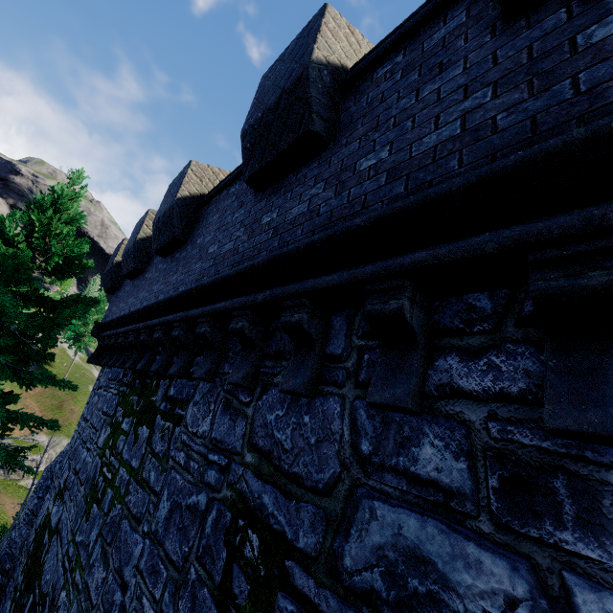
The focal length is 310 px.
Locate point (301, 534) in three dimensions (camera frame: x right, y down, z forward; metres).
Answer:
(-0.04, 1.74, 2.33)

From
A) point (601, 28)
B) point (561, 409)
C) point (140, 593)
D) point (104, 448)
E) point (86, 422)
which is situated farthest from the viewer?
point (86, 422)

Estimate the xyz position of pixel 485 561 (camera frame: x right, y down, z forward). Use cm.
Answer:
(89, 126, 152)

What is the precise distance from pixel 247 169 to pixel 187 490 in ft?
13.4

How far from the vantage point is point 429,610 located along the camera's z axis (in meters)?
1.60

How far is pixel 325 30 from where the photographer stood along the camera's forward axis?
11.3 feet

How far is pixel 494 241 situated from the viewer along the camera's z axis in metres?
1.64

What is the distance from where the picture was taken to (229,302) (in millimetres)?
3793

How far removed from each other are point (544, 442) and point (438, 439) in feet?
1.77

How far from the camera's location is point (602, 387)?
4.38ft

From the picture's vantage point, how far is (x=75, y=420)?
43.0m

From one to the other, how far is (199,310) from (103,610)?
13.6 feet

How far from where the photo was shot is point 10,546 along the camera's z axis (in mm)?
9180

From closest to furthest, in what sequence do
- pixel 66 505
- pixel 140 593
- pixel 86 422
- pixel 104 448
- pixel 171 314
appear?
1. pixel 140 593
2. pixel 171 314
3. pixel 104 448
4. pixel 66 505
5. pixel 86 422

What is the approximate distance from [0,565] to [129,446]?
832 centimetres

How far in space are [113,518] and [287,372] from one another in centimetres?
457

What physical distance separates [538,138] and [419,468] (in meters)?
1.98

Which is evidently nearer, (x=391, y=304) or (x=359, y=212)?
(x=391, y=304)

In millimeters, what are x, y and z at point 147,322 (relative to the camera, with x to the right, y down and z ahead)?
(-3275, 326, 6332)

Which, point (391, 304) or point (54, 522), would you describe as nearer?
point (391, 304)

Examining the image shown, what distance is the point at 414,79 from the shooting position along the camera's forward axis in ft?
8.55

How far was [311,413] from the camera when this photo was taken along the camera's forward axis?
2.71 m

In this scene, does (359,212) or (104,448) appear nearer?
(359,212)
